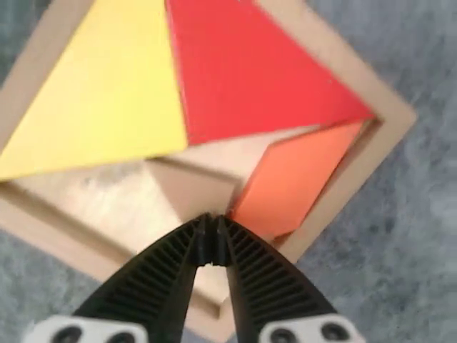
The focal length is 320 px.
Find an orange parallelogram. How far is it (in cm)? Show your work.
Pixel: (296, 175)
Edges: (266, 149), (323, 186)
Span in the image = sqrt((323 - 266)^2 + (186 - 149)^2) = 68 px
Actual span ≈ 2.9 cm
Distance from the camera = focal length * actual span / span in the image = 320 * 2.9 / 68 = 13.6 cm
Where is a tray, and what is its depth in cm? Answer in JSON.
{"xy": [389, 117], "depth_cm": 12.5}
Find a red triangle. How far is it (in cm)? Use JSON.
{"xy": [249, 71], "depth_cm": 11.8}
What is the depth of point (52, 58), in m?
0.11
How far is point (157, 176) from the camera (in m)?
0.13
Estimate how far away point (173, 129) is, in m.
0.12
